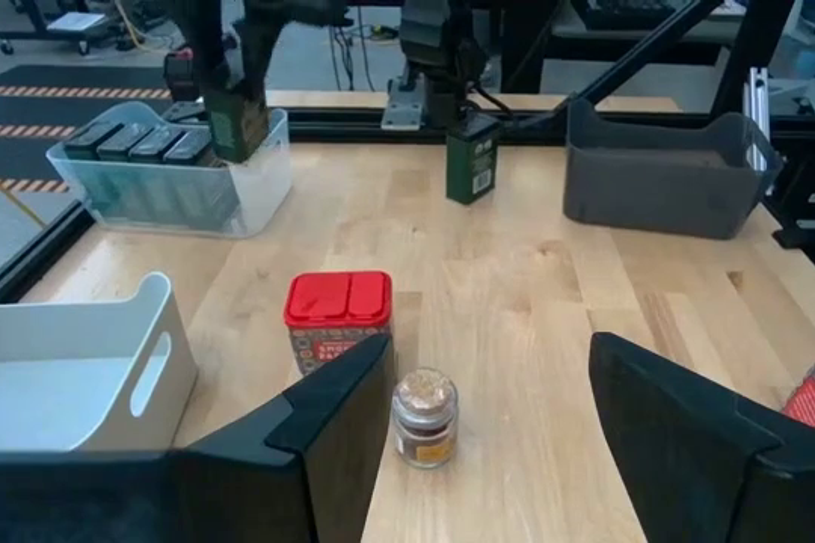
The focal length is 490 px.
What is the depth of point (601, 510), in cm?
28.7
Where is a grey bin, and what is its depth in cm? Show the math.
Pixel: (660, 180)
Edges: (568, 162), (773, 180)
Size in pixels = √((773 − 568)² + (180 − 162)²) = 206 px
Real size ≈ 18.8 cm
Distance = focal length × real size / size in pixels = 490 × 18.8 / 206 = 44.7 cm
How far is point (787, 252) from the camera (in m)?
0.475
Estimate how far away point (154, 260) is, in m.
0.459
